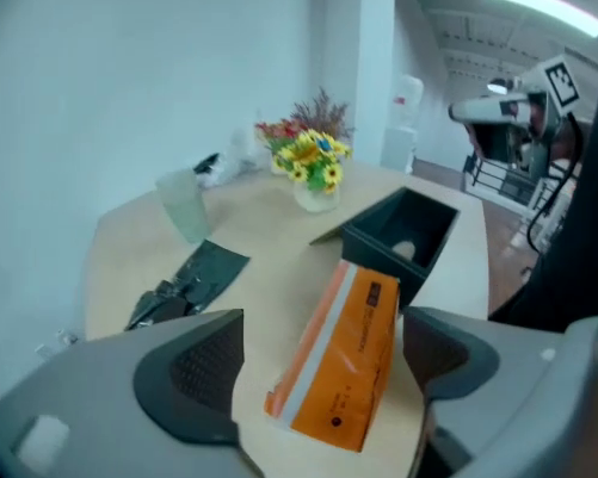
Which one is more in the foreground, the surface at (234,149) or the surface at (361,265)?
the surface at (361,265)
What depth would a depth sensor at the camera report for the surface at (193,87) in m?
0.493 m
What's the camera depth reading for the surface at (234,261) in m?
0.306 m
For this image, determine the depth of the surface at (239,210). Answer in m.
0.438 m
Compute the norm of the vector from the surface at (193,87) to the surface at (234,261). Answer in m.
0.669 m
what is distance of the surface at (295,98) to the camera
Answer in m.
0.811 m
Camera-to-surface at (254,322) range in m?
0.232 m
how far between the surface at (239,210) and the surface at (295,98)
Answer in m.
0.784 m
